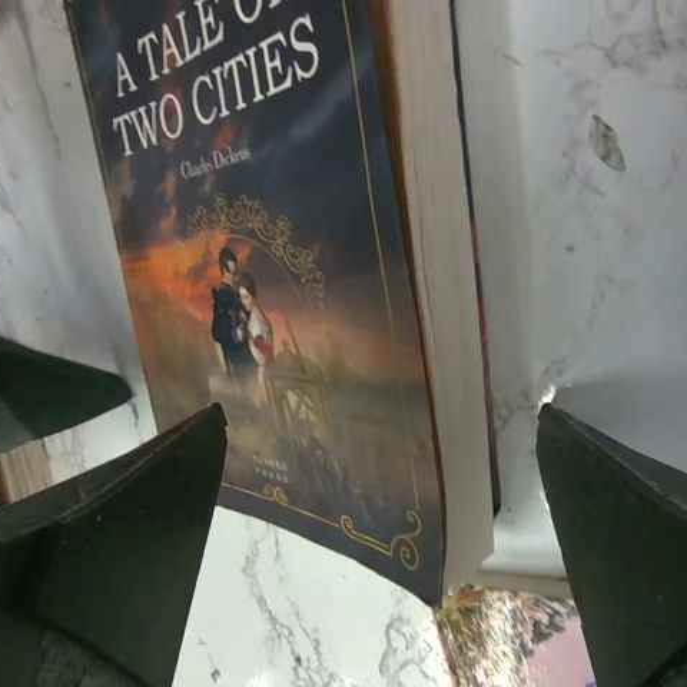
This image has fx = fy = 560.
What's the distance between the gripper's fingertips and the dark book near (299, 275)? Report lengths in m. Use a full sentence.
Answer: The dark book near (299, 275) sits 0.046 meters from the gripper's fingertips.
